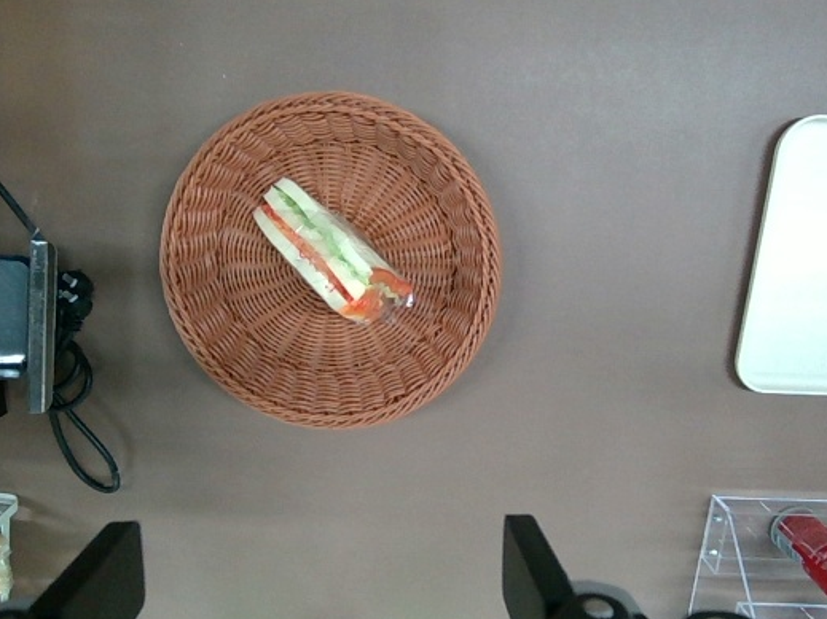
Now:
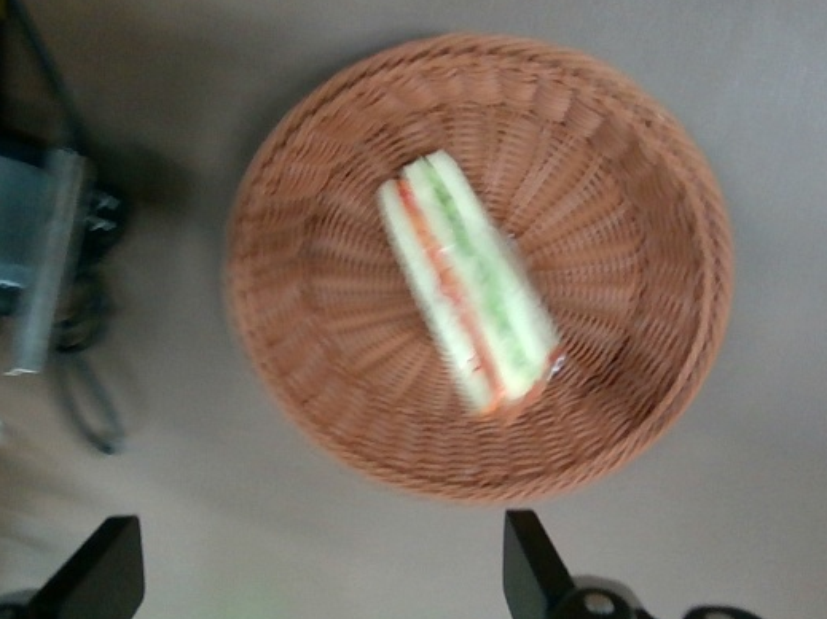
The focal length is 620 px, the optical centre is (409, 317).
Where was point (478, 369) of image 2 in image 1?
[333, 290]
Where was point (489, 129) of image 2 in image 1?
[312, 158]
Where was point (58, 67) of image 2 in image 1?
[20, 203]
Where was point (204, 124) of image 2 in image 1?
[128, 212]
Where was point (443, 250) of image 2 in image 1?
[296, 232]
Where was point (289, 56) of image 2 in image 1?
[172, 152]
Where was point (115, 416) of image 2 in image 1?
[108, 457]
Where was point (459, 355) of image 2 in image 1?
[320, 287]
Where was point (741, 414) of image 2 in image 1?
[556, 303]
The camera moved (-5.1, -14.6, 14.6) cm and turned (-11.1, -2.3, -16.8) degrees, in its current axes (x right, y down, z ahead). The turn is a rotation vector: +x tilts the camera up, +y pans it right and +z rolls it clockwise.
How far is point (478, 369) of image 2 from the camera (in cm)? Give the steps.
Same point in image 1: (333, 290)
Lens distortion: small
Without the rotation = (333, 290) rotated by (11.1, 2.3, 16.8) degrees = (385, 151)
Disparity in y = 151 − 369 = -218 px
Pixels from centre = 151 − 317 = -166 px
Depth = (focal length × move down − pixels from centre × move ahead) ÷ disparity = (620 × (-14.6) − (-166) × 14.6) ÷ (-218) = (-9052 − (-2423.6)) ÷ (-218) = -6628.4 ÷ (-218) = 30.4 cm
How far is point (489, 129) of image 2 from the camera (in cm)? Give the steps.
Same point in image 1: (312, 158)
Lens distortion: small
Without the rotation = (312, 158) rotated by (11.1, 2.3, 16.8) degrees = (403, 4)
Disparity in y = 4 − 129 = -125 px
Pixels from centre = 4 − 317 = -313 px
Depth = (focal length × move down − pixels from centre × move ahead) ÷ disparity = (620 × (-14.6) − (-313) × 14.6) ÷ (-125) = (-9052 − (-4569.8)) ÷ (-125) = -4482.2 ÷ (-125) = 35.9 cm
